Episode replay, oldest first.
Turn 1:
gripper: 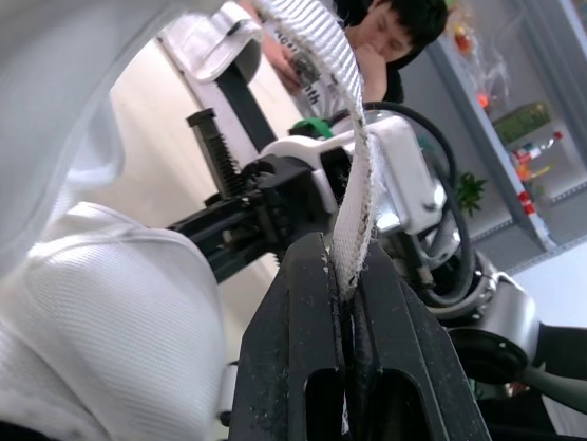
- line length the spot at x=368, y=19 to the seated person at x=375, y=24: 25 mm.
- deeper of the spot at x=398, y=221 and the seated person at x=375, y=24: The seated person at x=375, y=24.
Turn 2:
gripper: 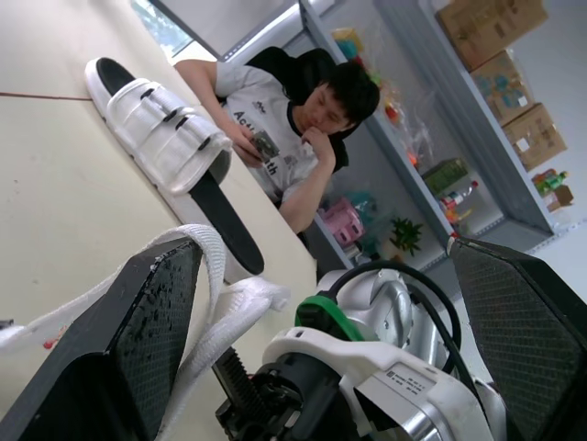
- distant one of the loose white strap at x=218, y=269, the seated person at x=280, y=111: The seated person.
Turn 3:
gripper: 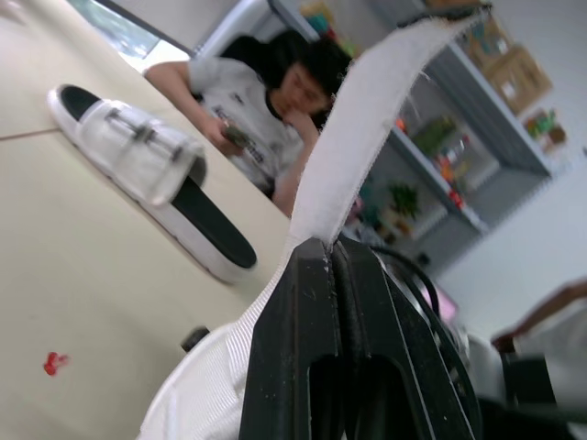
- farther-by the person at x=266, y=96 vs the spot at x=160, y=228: 734 mm.
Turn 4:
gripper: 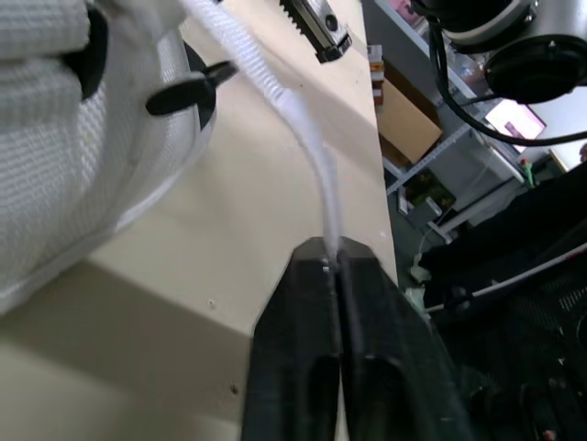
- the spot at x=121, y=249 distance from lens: 104 mm.
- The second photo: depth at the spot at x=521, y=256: 77 mm.
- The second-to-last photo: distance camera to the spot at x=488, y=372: 299 mm.
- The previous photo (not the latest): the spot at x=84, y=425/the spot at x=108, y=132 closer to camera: The spot at x=84, y=425.
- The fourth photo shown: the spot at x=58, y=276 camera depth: 88 mm.
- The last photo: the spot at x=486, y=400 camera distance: 265 mm.
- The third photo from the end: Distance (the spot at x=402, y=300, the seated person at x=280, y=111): 942 mm.
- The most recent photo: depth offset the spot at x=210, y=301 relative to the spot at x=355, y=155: -139 mm.
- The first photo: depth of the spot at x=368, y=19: 1013 mm.
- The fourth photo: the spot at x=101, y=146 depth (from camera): 72 mm.
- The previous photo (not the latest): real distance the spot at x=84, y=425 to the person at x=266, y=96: 1023 mm.
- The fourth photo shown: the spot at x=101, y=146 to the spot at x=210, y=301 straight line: 60 mm.
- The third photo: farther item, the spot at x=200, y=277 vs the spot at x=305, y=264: The spot at x=200, y=277.
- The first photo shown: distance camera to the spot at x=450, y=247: 268 mm.
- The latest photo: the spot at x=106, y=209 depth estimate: 87 mm.
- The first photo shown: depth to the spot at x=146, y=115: 303 mm.
